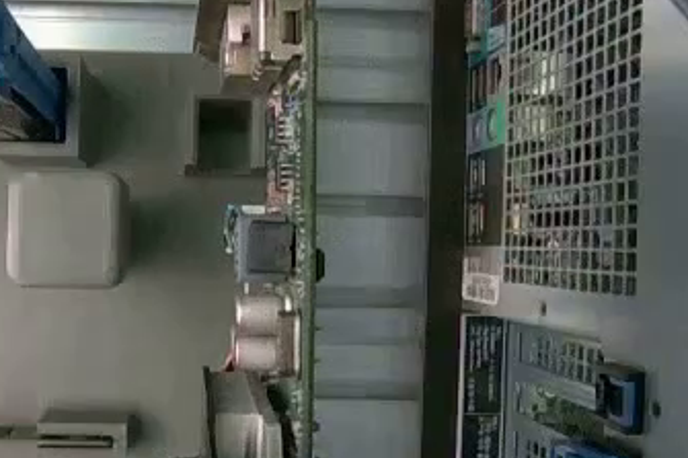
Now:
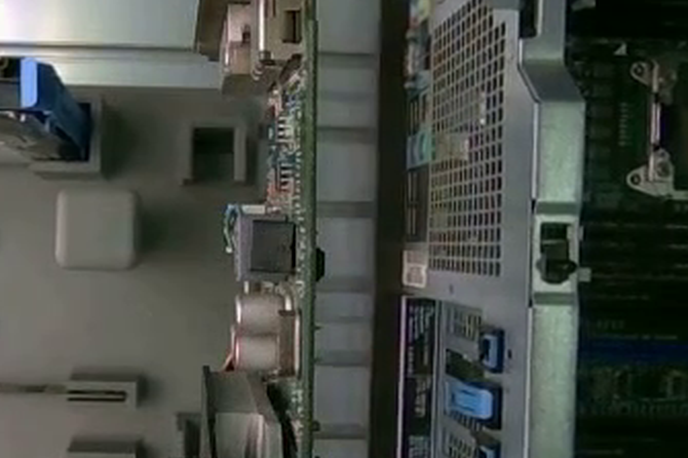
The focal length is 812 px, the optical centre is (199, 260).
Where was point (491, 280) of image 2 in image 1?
[619, 301]
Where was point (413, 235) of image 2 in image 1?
[479, 237]
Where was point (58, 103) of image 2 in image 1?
[11, 54]
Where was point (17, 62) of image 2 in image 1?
out of view
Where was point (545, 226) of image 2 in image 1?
out of view
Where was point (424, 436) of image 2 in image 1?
out of view
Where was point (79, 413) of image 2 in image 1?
out of view
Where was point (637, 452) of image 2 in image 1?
out of view
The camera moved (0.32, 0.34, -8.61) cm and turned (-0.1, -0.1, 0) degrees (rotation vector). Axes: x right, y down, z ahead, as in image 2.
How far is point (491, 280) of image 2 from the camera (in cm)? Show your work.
In image 1: (619, 301)
Lens distortion: small
Without the rotation = (619, 301) rotated by (0.1, 0.1, 0) degrees = (621, 300)
Parallax in x = 621 − 491 = 130 px
Pixels from centre = 621 − 199 = 422 px
Depth = (focal length × move right − pixels from centre × move ahead) ÷ parallax = (812 × 0.32 − 422 × (-8.61)) ÷ 130 = (259.84 − (-3633.42)) ÷ 130 = 3893.26 ÷ 130 = 29.9 cm
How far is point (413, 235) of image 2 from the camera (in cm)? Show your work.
In image 1: (479, 237)
Lens distortion: small
Without the rotation = (479, 237) rotated by (0.1, 0.1, 0) degrees = (481, 236)
Parallax in x = 481 − 413 = 68 px
Pixels from centre = 481 − 199 = 282 px
Depth = (focal length × move right − pixels from centre × move ahead) ÷ parallax = (812 × 0.32 − 282 × (-8.61)) ÷ 68 = (259.84 − (-2428.02)) ÷ 68 = 2687.86 ÷ 68 = 39.5 cm
